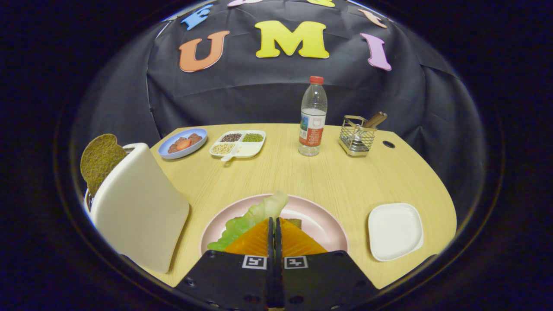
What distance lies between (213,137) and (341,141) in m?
0.461

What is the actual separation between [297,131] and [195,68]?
678 mm

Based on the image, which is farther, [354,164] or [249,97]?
[249,97]

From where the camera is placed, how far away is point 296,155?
0.384 metres

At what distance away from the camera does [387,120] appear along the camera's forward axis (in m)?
0.644

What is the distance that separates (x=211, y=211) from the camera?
8.70 inches

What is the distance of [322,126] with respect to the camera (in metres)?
0.330

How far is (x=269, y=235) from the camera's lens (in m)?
0.099

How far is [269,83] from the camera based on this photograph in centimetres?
57.8

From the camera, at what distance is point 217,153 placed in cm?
36.3

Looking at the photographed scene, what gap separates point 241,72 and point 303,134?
51.4cm

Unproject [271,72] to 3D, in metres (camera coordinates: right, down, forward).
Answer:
(-0.041, -0.477, 0.544)

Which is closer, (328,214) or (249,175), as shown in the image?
(328,214)

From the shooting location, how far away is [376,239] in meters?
0.151

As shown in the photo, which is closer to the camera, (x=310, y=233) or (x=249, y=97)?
(x=310, y=233)

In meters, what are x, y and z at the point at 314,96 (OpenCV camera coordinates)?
(0.078, -0.164, 0.284)

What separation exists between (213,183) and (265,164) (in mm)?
141

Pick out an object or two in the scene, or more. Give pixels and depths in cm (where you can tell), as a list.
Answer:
- wooden table (328, 177): 30.8 cm
- white toaster (138, 207)
- white square tray (395, 230)
- pink plate (322, 222): 18.9 cm
- water bottle (313, 116)
- dark bread slice (99, 160)
